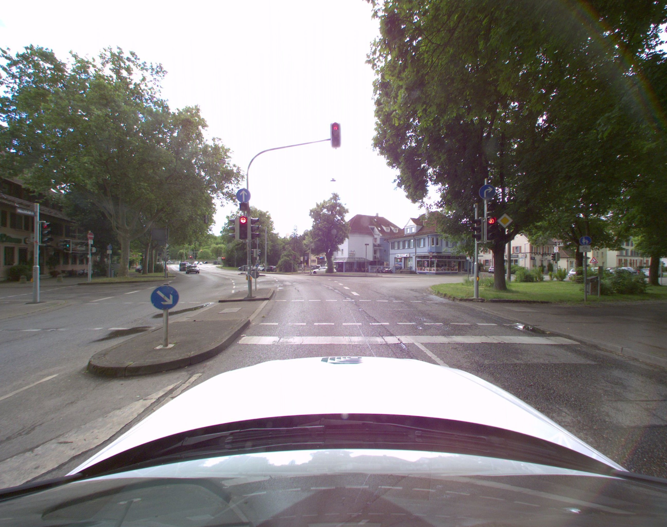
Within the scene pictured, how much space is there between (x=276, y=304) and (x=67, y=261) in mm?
35977

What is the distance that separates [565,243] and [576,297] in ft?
51.8

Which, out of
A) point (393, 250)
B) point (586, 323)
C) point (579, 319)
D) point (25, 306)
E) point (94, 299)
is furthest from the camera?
point (393, 250)

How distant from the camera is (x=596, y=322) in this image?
22.0 ft

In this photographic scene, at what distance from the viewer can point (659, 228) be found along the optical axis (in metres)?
17.3

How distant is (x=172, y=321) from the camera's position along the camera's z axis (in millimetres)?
6895

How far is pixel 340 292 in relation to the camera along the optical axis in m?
13.2

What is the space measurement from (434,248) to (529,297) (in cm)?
3282

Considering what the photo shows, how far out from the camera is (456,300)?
1062 centimetres

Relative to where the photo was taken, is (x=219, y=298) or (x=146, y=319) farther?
(x=219, y=298)

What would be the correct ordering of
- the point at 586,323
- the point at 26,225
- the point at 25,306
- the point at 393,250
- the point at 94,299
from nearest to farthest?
the point at 586,323
the point at 25,306
the point at 94,299
the point at 26,225
the point at 393,250

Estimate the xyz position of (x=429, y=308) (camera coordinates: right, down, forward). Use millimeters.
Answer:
(3091, 1573, 8472)

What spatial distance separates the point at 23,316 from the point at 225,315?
6.35 meters

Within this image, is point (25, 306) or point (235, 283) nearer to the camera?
point (25, 306)

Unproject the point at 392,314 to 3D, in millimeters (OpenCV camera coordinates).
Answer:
(1618, 1540, 7452)

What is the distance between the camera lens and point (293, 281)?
21.7 meters

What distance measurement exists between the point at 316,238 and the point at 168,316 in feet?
95.6

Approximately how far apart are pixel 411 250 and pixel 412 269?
141 inches

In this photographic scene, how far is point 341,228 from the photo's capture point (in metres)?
33.9

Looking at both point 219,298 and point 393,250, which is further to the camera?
point 393,250

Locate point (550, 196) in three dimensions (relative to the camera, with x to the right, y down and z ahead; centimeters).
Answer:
(975, -299, 1147)

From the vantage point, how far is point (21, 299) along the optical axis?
39.9ft

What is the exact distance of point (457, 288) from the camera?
16.2 m
